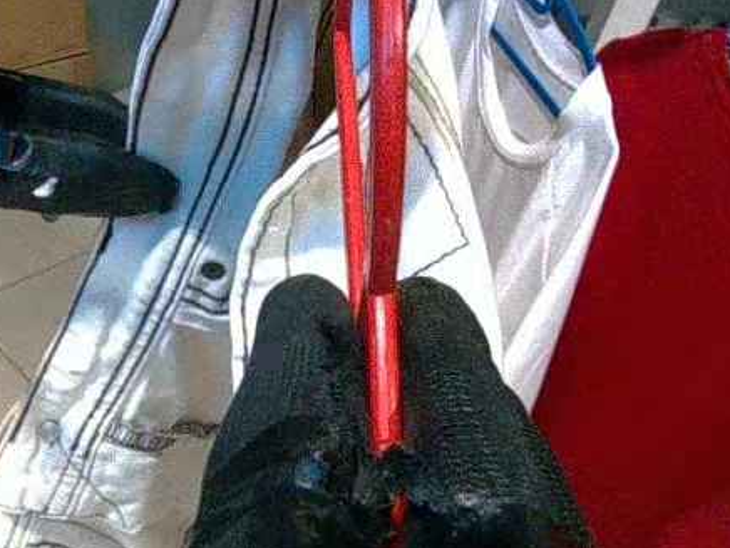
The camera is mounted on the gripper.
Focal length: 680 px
Less than 0.3 m between the lens and the spot at pixel (x=104, y=242)?

yes

Less than 0.04 m between the lens and the spot at pixel (x=446, y=538)?

no

Less than 0.07 m between the lens and the spot at pixel (x=253, y=232)?

no

Less than 0.1 m between the lens and the spot at pixel (x=486, y=480)?

yes

Less than 0.12 m between the lens and the spot at pixel (x=52, y=91)?

no

Less than 0.4 m between the lens and the spot at pixel (x=41, y=508)?

yes

Measure how far the spot at pixel (x=203, y=186) and the spot at pixel (x=486, y=480) are from each other. Measure in m. Roughly is fine. Reply in plain English.

About 0.19 m.

